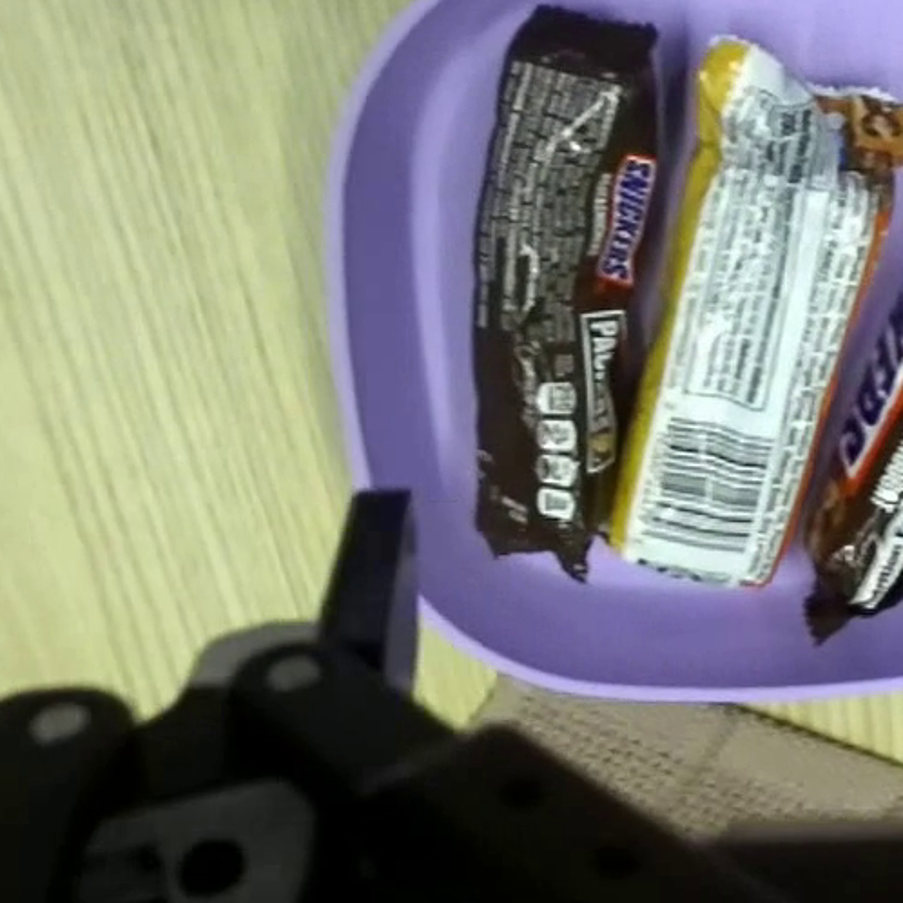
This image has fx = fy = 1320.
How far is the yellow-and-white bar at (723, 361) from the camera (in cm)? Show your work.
Actual size ≈ 11.4 cm
Endpoints: (654, 567), (816, 88)
Size in pixels = √((816 − 654)² + (567 − 88)²) = 506 px
Depth = focal length × actual size / size in pixels = 1320 × 11.4 / 506 = 29.7 cm
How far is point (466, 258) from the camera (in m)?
0.312
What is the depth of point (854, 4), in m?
0.284
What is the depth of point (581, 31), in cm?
27.2
